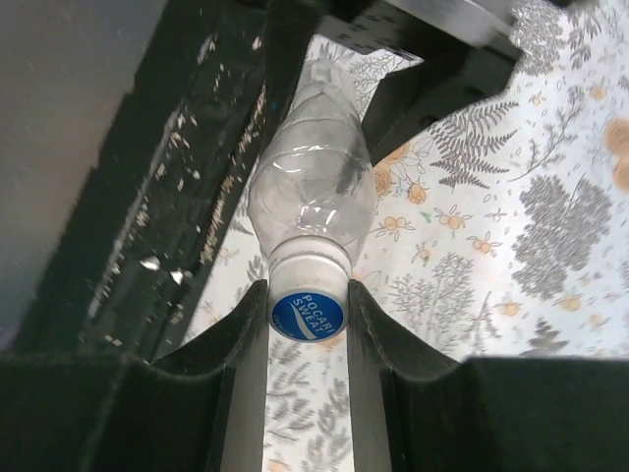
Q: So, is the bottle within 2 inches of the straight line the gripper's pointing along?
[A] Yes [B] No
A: A
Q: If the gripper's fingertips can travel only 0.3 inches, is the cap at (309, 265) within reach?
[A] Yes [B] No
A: B
